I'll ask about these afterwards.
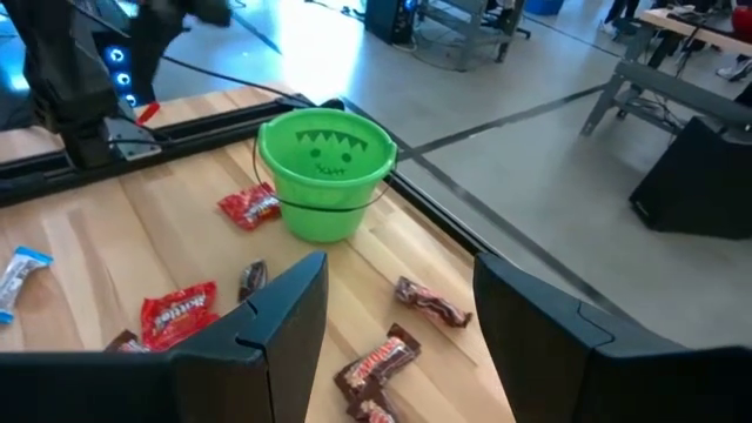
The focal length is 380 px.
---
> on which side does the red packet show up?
left
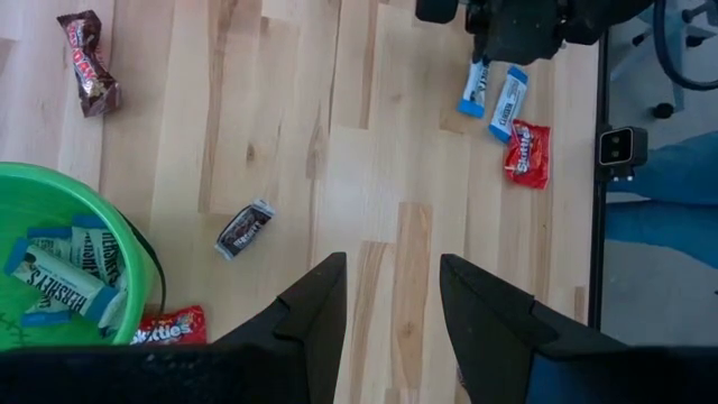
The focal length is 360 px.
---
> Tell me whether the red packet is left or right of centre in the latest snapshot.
right
